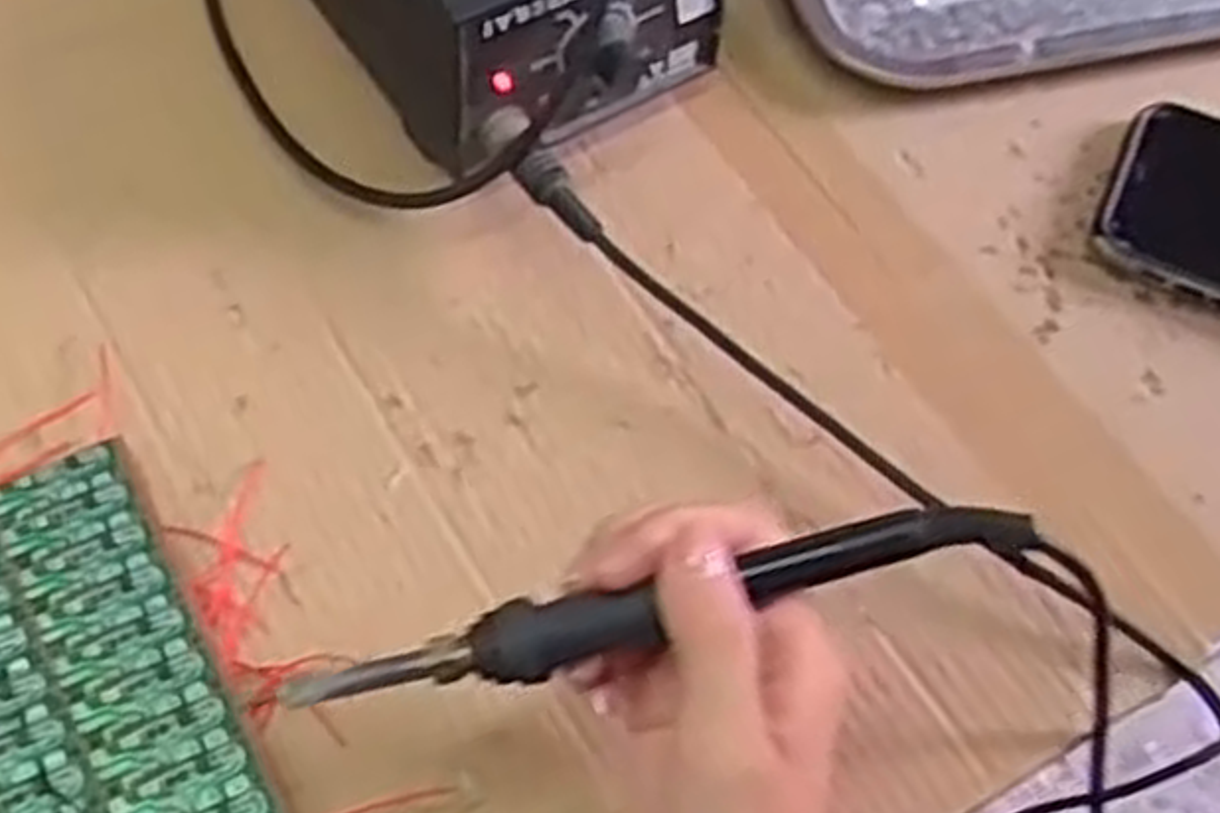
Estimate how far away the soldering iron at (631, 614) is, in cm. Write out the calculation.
Opposite edges: (283, 704), (1026, 516)
True size parallel to the image plane: about 19.9 cm
Apparent size = sqrt((1026 - 283)^2 + (704 - 516)^2) = 766 px
Focal length: about 1500 px
Depth = focal length * true size / apparent size = 1500 * 19.9 / 766 = 39.0 cm
